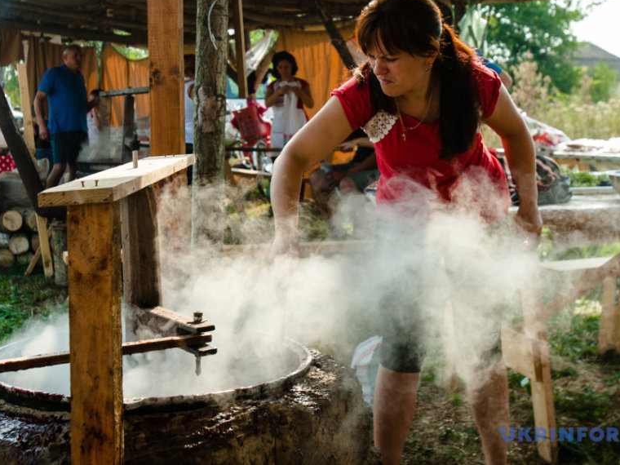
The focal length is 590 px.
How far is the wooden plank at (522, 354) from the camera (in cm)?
317.8
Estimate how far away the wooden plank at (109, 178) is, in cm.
128.6
